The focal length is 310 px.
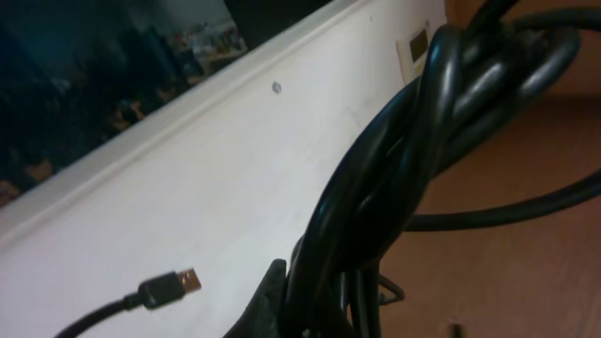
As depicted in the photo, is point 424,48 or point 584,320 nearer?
point 584,320

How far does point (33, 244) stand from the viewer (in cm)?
34.5

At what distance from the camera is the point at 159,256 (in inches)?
17.29

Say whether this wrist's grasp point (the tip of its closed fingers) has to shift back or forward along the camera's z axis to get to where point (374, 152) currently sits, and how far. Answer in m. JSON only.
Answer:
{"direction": "back", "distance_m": 0.023}

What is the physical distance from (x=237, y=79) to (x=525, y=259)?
1.722ft

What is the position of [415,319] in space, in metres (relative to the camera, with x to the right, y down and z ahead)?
(0.173, 0.227, 0.459)

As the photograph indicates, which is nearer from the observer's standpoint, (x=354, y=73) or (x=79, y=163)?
(x=79, y=163)

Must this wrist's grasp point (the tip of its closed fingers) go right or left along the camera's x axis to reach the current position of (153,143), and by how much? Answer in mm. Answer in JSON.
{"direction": "left", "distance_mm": 198}

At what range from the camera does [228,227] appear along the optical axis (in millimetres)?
504

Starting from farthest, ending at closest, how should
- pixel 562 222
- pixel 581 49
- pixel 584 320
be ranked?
1. pixel 581 49
2. pixel 562 222
3. pixel 584 320

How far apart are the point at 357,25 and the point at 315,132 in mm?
232

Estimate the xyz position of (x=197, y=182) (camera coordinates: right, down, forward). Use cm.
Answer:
(-15.4, 1.9, 45.5)

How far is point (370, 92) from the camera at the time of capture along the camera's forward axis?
66.4 centimetres

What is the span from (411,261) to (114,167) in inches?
19.20

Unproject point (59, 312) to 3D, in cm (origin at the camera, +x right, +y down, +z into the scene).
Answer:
(-29.9, 17.6, 37.3)

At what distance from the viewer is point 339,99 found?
61.0cm

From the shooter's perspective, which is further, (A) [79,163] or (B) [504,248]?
(B) [504,248]

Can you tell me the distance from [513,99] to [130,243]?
45.6cm

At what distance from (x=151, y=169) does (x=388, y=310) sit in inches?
16.36

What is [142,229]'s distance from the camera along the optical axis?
41.8 cm

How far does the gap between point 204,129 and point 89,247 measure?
0.21m

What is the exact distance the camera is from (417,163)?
6.9cm

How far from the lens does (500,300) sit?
0.43 metres

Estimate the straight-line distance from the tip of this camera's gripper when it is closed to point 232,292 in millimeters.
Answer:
490

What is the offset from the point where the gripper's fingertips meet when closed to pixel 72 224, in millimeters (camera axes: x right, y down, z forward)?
(-275, 33, 270)

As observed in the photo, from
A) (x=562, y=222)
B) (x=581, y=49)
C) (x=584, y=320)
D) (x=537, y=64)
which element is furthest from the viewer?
(x=581, y=49)

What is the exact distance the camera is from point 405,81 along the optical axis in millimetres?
734
